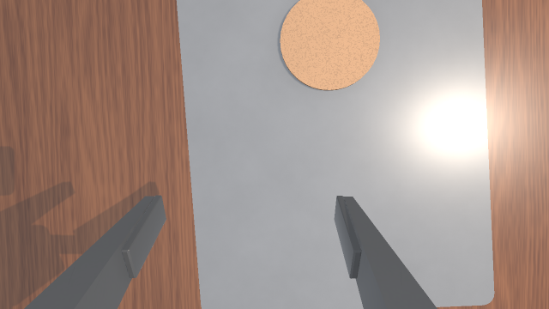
The actual distance between pixel x=286, y=152 and the coaster near x=329, y=42 is close to 0.113 m.
The z-distance from the camera to pixel x=491, y=176 is 0.293 m.
From the lens, the coaster near x=329, y=42 is about 0.291 m away.
The camera is separated from pixel x=275, y=216 by 0.305 m.
The distance from the camera to pixel x=197, y=150 is 0.306 m.
